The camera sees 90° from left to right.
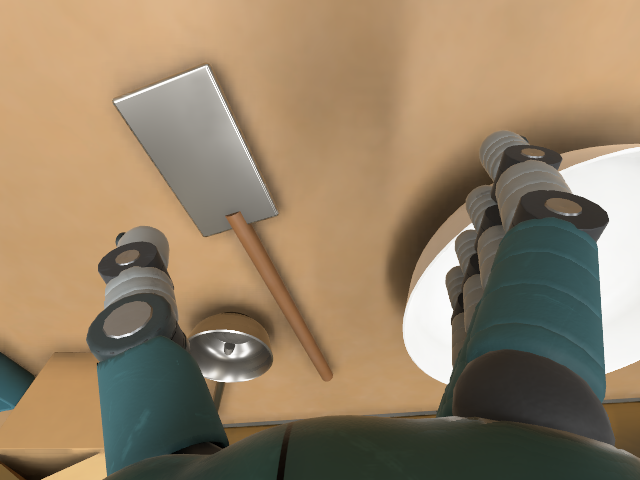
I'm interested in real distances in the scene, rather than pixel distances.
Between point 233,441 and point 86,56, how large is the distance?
2.142ft

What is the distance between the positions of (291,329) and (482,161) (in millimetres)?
397

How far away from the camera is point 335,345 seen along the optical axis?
49.7cm

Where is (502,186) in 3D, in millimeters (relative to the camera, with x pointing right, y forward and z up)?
(55, 96, 16)

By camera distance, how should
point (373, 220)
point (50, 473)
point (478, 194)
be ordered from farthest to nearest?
point (50, 473)
point (373, 220)
point (478, 194)

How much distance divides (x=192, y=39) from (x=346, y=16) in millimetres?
121

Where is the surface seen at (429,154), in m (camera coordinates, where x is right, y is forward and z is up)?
(0.108, 0.314, 0.084)

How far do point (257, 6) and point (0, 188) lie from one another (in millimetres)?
308

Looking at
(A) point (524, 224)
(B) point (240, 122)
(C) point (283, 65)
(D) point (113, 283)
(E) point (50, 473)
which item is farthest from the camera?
(E) point (50, 473)

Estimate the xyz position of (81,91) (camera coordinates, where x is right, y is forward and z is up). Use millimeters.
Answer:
(-200, 268, 125)

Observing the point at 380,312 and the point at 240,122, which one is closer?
the point at 240,122

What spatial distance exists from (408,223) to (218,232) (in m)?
0.21

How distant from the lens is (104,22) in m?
0.24

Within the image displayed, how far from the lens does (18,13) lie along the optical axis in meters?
0.23

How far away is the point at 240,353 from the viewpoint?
473mm

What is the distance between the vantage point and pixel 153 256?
119 millimetres

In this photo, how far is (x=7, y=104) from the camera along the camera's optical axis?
271 mm

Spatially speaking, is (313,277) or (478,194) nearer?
(478,194)

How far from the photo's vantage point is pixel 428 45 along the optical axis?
0.845ft

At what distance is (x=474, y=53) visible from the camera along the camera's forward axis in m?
0.26

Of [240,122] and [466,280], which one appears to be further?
[240,122]

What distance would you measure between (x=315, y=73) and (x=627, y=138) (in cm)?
31.1

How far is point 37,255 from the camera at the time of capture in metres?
0.37
